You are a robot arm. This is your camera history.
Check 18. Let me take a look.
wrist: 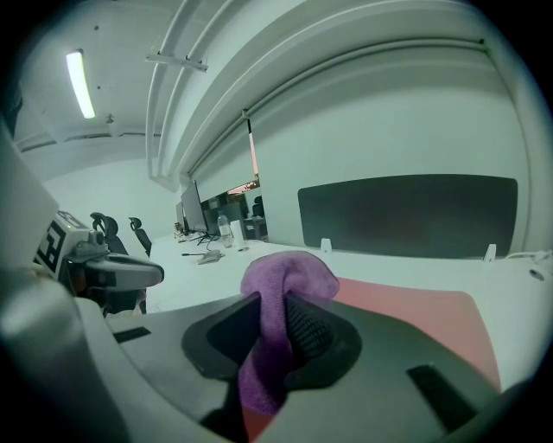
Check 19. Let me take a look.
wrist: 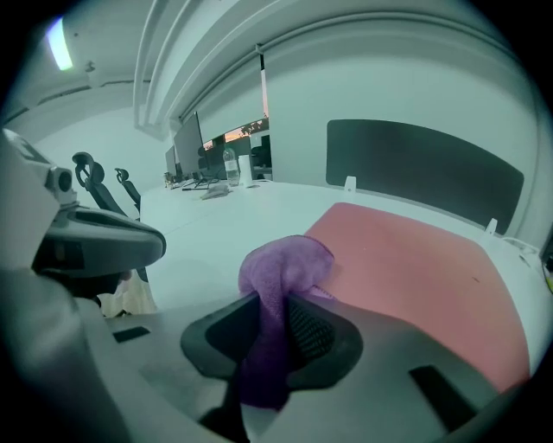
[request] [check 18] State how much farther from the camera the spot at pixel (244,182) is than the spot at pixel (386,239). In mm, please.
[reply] Just about 780 millimeters.
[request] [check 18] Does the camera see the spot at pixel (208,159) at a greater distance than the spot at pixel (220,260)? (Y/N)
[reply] Y
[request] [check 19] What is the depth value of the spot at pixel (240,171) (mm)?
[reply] Somewhere near 620 millimeters.
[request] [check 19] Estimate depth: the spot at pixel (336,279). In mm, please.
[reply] Looks like 140 millimeters.
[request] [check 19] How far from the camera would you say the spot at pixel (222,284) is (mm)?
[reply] Around 146 millimeters.
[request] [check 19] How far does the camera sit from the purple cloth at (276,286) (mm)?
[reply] Depth: 100 millimeters.
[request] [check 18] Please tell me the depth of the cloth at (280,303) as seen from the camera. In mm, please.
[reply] I'd estimate 96 millimeters.
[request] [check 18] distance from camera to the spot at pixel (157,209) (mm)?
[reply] 2066 millimeters or so.
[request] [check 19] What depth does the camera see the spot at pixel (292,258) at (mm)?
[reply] Estimated at 117 millimeters.
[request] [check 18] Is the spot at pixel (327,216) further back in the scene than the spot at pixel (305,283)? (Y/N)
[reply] Y
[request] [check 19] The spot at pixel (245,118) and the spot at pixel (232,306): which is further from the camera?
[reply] The spot at pixel (245,118) is more distant.
